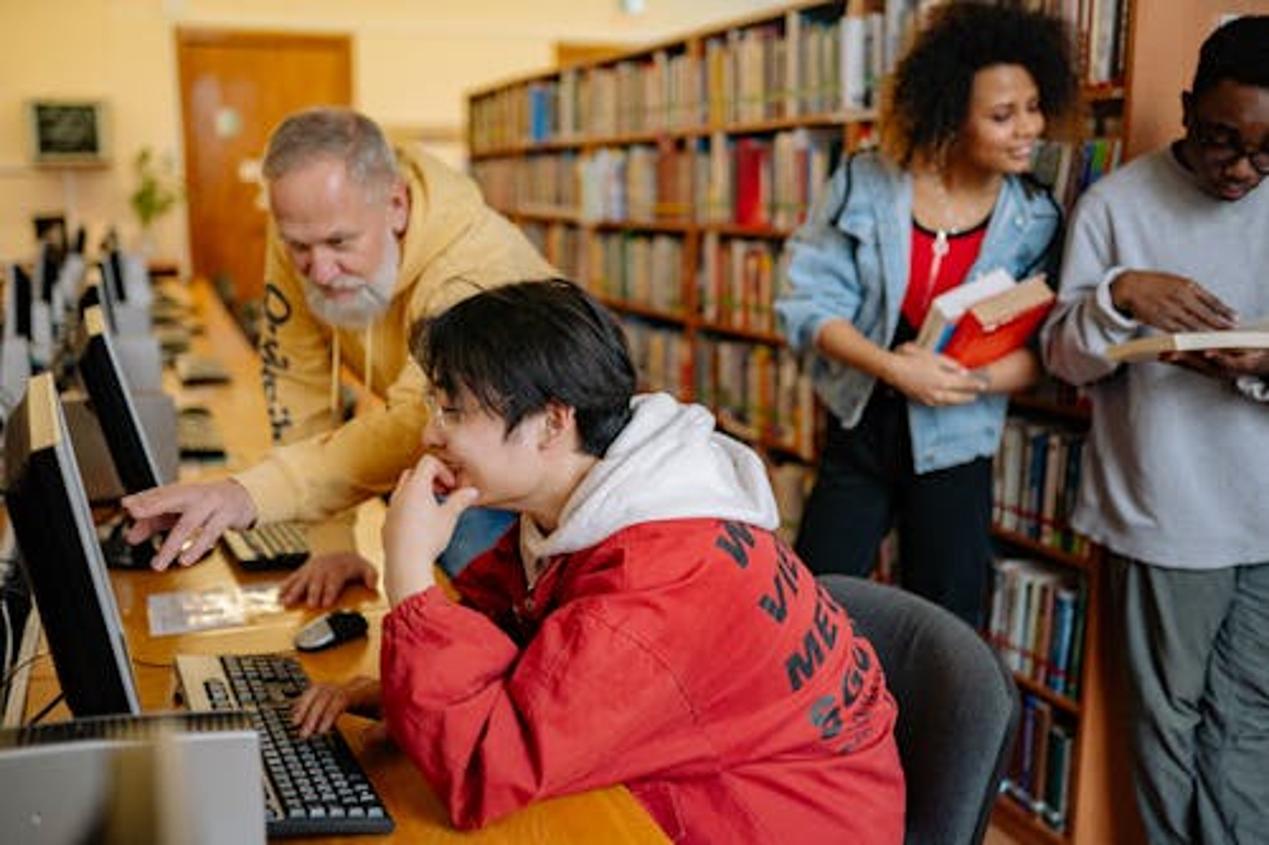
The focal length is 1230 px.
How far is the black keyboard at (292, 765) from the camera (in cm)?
123.6
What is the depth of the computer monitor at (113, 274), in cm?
439.1
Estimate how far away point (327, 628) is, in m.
1.656
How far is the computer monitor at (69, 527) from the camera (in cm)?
101.9
